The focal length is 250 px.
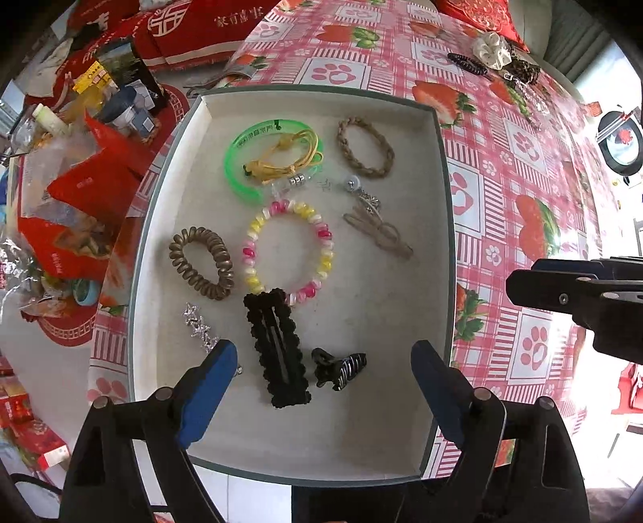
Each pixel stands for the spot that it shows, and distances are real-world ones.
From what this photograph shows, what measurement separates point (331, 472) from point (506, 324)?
7.35 inches

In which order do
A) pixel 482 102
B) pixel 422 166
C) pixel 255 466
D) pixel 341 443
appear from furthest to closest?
pixel 482 102 → pixel 422 166 → pixel 341 443 → pixel 255 466

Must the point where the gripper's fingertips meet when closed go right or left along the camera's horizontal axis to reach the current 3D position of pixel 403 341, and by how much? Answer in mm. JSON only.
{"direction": "right", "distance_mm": 56}

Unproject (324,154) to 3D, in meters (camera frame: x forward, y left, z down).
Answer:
(0.181, 0.000, -0.096)

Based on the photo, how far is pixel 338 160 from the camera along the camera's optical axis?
0.594ft

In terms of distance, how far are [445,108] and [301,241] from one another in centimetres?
22.2

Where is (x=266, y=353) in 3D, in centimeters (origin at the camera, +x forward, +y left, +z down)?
(15.3, 3.8, 5.1)

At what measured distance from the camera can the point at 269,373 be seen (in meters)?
0.153

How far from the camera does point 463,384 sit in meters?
0.074

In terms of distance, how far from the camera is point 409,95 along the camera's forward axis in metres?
0.204

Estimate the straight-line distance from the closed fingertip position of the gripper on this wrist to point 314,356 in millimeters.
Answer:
31

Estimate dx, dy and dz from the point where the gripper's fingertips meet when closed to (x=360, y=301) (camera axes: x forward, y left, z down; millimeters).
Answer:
(36, -25, -17)

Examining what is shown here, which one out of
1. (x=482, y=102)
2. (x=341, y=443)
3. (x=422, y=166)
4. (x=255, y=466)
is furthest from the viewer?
(x=482, y=102)

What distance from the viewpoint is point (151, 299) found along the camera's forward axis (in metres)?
0.151

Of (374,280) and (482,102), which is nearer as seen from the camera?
(374,280)

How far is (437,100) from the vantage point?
205 millimetres

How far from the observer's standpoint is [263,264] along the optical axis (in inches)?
6.53

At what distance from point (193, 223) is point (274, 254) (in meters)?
0.073

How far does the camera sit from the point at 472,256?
179mm

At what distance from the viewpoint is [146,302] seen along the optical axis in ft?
0.472

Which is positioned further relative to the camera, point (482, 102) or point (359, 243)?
point (482, 102)

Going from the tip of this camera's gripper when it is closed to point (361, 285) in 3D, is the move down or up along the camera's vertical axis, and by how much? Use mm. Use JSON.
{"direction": "up", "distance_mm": 28}

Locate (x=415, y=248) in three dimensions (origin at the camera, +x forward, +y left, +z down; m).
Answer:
(0.174, -0.068, -0.019)

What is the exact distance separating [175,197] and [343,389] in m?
0.194

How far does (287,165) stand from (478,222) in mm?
168

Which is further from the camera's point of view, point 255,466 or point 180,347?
point 180,347

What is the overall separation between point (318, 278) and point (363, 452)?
13.6cm
